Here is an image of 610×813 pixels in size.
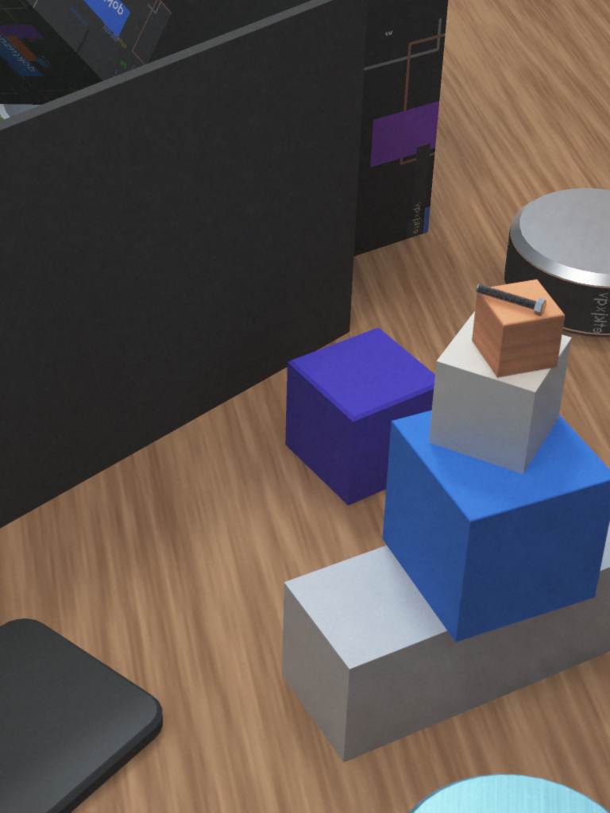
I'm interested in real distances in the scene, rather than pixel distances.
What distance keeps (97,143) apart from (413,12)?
0.714 feet

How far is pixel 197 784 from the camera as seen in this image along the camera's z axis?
0.54 meters

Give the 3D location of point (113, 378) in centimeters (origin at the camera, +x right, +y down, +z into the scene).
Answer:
(-7.7, -1.1, 64.4)

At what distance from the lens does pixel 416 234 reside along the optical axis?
81.6 centimetres

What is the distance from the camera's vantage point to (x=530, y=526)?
1.679 feet

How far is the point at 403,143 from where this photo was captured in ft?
2.55

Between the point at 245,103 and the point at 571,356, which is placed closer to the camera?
the point at 245,103

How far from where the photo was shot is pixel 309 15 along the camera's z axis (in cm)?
62.8

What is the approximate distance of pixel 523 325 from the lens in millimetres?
491

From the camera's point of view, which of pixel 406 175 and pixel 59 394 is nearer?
pixel 59 394

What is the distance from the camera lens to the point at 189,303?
0.66 meters

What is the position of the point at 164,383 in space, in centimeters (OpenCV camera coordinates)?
(-5.8, -0.9, 66.9)

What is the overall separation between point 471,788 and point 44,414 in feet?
0.90

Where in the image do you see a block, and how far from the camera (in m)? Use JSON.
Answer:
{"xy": [353, 409], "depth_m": 0.629}

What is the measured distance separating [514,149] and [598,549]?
40.5 centimetres

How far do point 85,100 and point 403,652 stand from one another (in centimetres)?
22.1

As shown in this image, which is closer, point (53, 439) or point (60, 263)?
point (60, 263)

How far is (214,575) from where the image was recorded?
0.62 m

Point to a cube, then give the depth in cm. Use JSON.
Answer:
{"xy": [518, 331], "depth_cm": 49.1}
